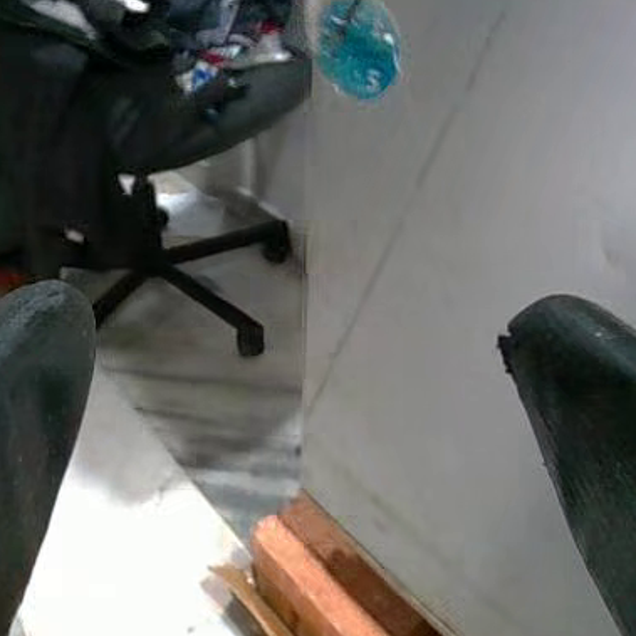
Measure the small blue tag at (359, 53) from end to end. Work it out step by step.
Physical size ≈ 5.3 cm
Edge pixels: (359, 4), (359, 98)
Size in pixels = 98 - 4 = 94 px
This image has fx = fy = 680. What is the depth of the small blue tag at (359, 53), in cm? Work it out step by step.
Distance = focal length · physical size / size in pixels = 680 · 5.3 / 94 = 38.3 cm
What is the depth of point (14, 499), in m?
0.075
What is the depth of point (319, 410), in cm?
59.5
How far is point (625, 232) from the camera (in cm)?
31.7
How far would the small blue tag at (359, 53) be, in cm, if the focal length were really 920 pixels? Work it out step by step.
Distance = focal length · physical size / size in pixels = 920 · 5.3 / 94 = 51.9 cm
